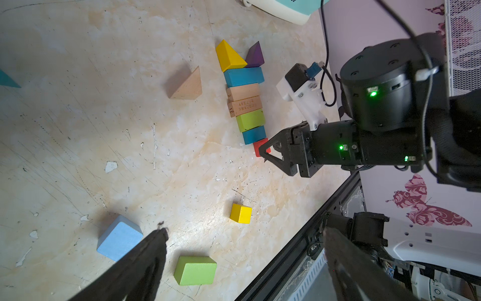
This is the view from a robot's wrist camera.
Quick one: depth of the bare wood wedge @ (185, 86)? (in inches) Answer in JSON.
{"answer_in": 9.3}
In the left-right direction, how far is the bare wood wedge @ (185, 86) from the fingers? (in inches) Answer in JSON. Use signs: + is right.
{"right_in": -3.1}
